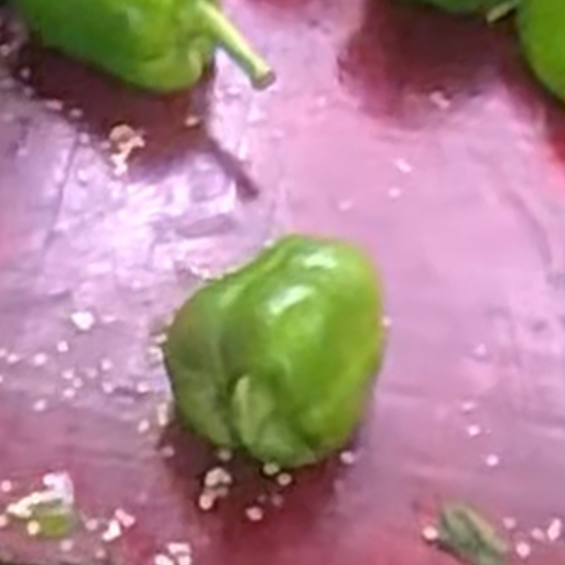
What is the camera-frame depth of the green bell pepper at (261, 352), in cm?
56.7
